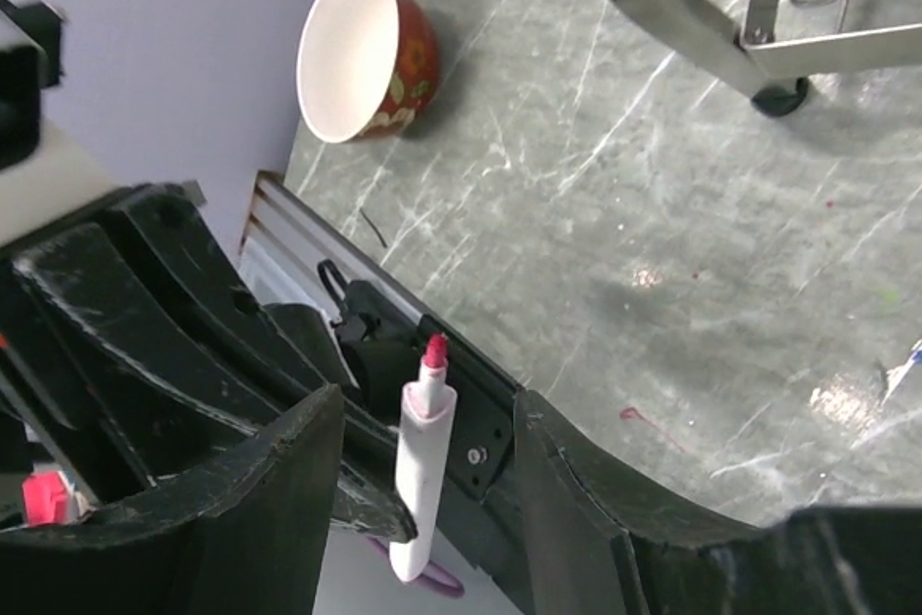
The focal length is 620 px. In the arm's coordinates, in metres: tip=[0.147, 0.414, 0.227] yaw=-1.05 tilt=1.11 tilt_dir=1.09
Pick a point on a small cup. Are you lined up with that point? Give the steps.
Small cup: at (366, 78)
Where the gripper would land if lowered straight down: (425, 405)
Offset right in the picture ≈ -0.271 m
Offset up in the picture ≈ 0.196 m
Picture right, in the arm's axes = (cos(yaw), sin(yaw)) = (cos(-1.05), sin(-1.05)) = (0.498, -0.867)
Picture up, in the arm's axes = (-sin(yaw), cos(yaw)) = (0.867, 0.498)
Move = offset right × picture right + offset up × picture up = -0.271 × (0.498, -0.867) + 0.196 × (0.867, 0.498) = (0.035, 0.333) m
Target = tip + move = (0.147, 0.414) + (0.035, 0.333) = (0.182, 0.747) m
Distance to move = √(0.035² + 0.333²) = 0.335 m
Lined up (within 0.02 m)? 0.335 ≥ 0.02, so no
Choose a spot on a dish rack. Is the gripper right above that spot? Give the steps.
Dish rack: at (764, 68)
Where the gripper would land if lowered straight down: (425, 405)
Offset right in the picture ≈ 0.018 m
Offset up in the picture ≈ 0.115 m
Picture right, in the arm's axes = (cos(yaw), sin(yaw)) = (cos(-1.05), sin(-1.05)) = (0.498, -0.867)
Picture up, in the arm's axes = (-sin(yaw), cos(yaw)) = (0.867, 0.498)
Move = offset right × picture right + offset up × picture up = 0.018 × (0.498, -0.867) + 0.115 × (0.867, 0.498) = (0.109, 0.042) m
Target = tip + move = (0.147, 0.414) + (0.109, 0.042) = (0.256, 0.456) m
Distance to move = √(0.109² + 0.042²) = 0.117 m
Lined up (within 0.02 m)? 0.117 ≥ 0.02, so no
